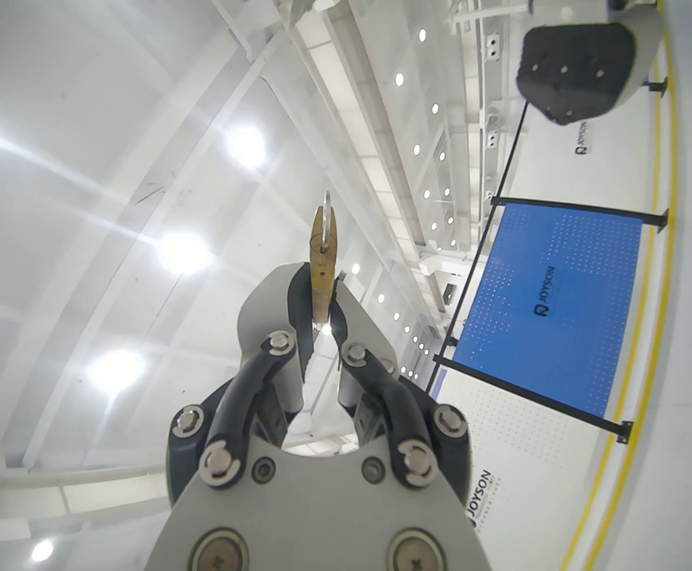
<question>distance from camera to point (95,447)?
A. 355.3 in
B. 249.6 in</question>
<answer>B. 249.6 in</answer>
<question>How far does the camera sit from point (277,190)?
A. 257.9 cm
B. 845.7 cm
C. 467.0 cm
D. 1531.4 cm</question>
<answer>B. 845.7 cm</answer>
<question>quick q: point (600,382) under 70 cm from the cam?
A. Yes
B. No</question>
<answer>B. No</answer>
